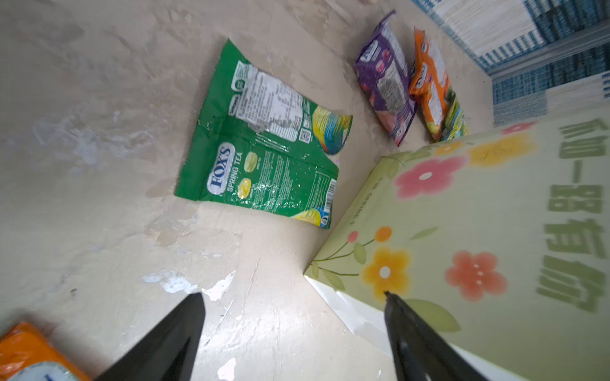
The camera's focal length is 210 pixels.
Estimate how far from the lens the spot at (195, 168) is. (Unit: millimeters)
approximately 187 mm

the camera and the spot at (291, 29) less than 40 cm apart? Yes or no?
yes

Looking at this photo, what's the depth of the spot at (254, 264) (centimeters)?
approximately 21.4 cm

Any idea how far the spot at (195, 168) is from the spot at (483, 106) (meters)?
approximately 0.744 m

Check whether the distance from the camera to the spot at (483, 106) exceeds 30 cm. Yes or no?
yes

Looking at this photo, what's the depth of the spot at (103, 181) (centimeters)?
approximately 15.8 cm

